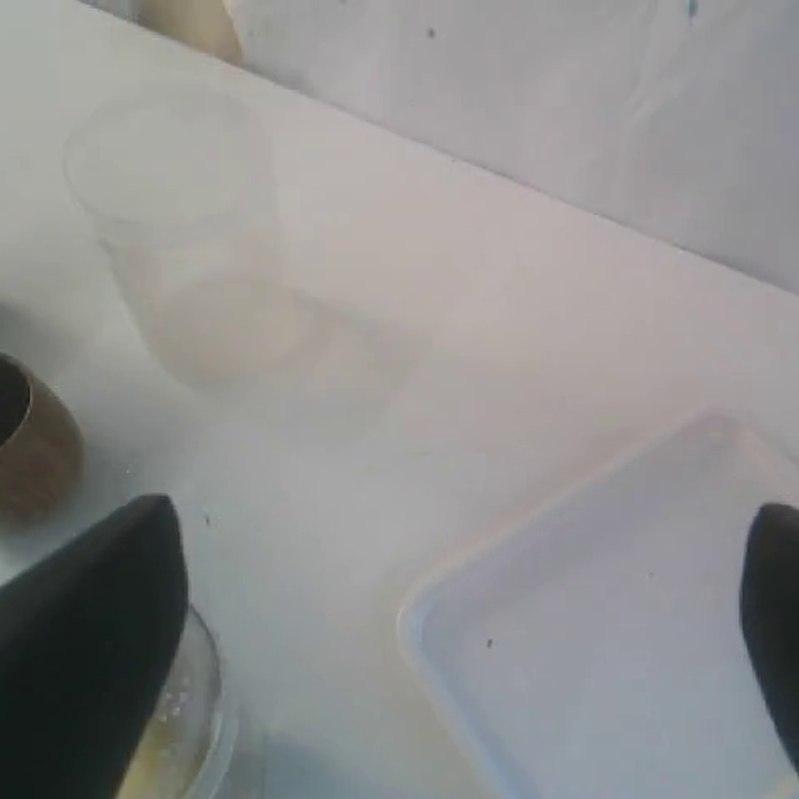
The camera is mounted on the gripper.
Input: Moving the wooden cup toward the white tray at <580, 656>: is that a move to the left or to the right in this view?
Output: Right.
Input: As seen in the frame, should the white tray at <580, 656> be carried up or down to reach the wooden cup?
Output: Up.
